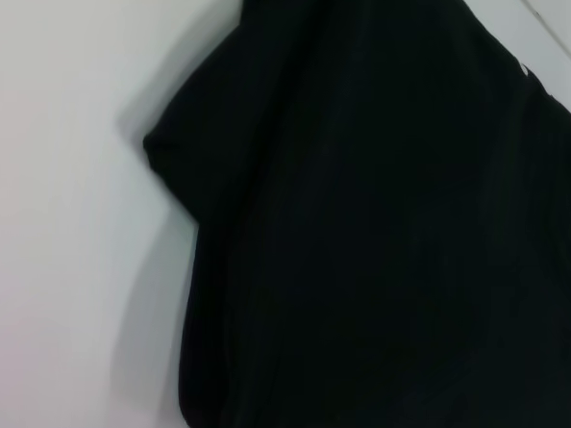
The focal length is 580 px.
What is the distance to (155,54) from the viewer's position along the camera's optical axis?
0.197 metres

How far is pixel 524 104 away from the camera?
1.159ft

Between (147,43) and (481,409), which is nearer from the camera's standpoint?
(147,43)

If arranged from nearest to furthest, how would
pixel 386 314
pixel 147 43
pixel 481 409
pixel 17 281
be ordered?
pixel 17 281
pixel 147 43
pixel 386 314
pixel 481 409

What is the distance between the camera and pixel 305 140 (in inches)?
8.44

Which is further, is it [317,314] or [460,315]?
[460,315]

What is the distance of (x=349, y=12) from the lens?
0.242 m

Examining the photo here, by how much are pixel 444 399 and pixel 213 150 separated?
0.544 ft

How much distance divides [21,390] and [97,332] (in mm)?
25

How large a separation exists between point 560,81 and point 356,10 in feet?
0.917

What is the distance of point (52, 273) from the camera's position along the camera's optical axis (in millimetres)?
163

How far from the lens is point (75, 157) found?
0.564 ft

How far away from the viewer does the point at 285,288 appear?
205 mm

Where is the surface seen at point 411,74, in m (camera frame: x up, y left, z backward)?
(0.066, -0.060, -0.279)

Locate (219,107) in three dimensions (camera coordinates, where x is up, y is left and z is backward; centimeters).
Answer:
(3.6, 2.2, -19.8)

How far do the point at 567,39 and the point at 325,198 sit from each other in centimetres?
35.5

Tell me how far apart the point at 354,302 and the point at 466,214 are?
0.095m

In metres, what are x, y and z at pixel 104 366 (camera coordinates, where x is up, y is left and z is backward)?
(-0.044, 0.052, -0.169)

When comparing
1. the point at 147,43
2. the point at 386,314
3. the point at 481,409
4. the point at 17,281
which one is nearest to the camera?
the point at 17,281

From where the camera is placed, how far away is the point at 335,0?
24.0 centimetres

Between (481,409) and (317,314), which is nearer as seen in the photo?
(317,314)

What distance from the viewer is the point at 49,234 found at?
16.3cm

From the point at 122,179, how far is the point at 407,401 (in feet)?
0.498
